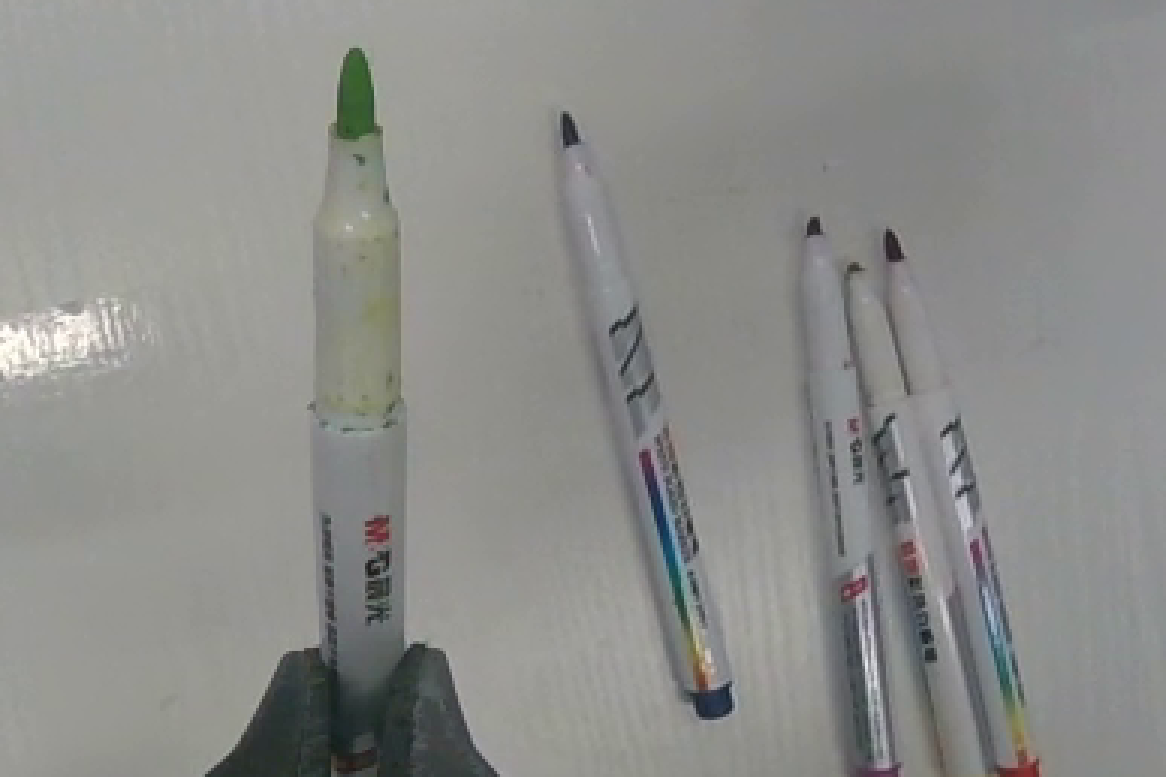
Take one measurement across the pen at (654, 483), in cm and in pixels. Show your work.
Physical span ≈ 13.4 cm
Endpoints: (563, 119), (713, 718)
Apparent span = sqrt((713 - 563)^2 + (718 - 119)^2) = 617 px
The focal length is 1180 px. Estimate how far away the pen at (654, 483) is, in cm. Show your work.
Distance = focal length * physical span / apparent span = 1180 * 13.4 / 617 = 25.6 cm
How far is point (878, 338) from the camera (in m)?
0.26
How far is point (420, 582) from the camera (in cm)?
25.7
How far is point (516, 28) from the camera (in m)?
0.24
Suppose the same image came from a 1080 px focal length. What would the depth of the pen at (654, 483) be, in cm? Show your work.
Distance = focal length * physical span / apparent span = 1080 * 13.4 / 617 = 23.5 cm
